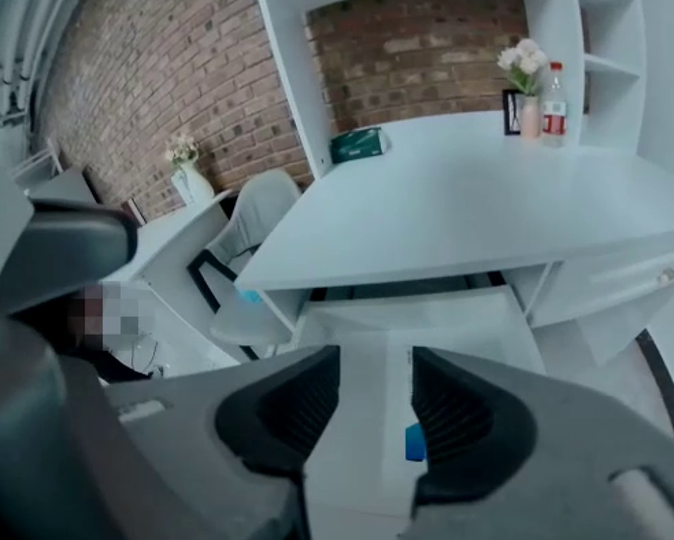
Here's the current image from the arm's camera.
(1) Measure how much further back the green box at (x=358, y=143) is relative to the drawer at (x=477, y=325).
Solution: 242 millimetres.
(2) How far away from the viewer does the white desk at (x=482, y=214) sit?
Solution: 211 millimetres.
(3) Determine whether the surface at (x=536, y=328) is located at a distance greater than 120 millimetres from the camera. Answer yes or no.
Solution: Yes.
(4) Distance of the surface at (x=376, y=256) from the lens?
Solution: 218 millimetres.
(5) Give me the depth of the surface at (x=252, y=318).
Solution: 686 millimetres.
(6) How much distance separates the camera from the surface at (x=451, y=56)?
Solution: 390 millimetres.
